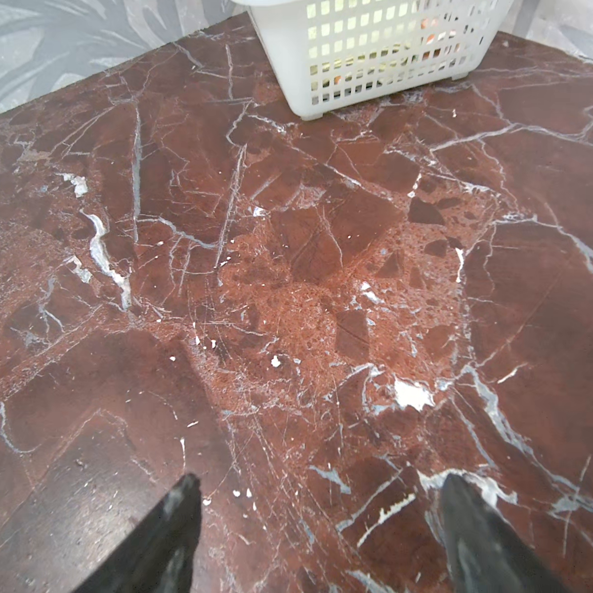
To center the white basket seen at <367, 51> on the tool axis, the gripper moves 4.7 cm to the right and 13.5 cm up.
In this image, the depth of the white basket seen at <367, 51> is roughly 27.8 cm.
